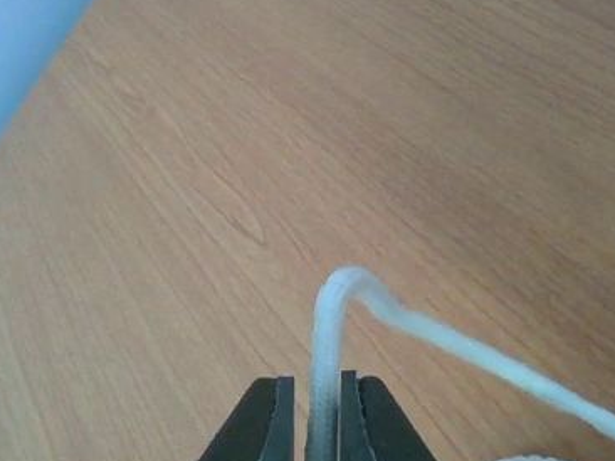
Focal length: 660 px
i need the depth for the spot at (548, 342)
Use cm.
21.4 cm
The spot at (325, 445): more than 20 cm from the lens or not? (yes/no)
no
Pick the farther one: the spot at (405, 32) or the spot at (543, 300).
the spot at (405, 32)
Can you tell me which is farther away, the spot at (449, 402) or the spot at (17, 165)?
the spot at (17, 165)
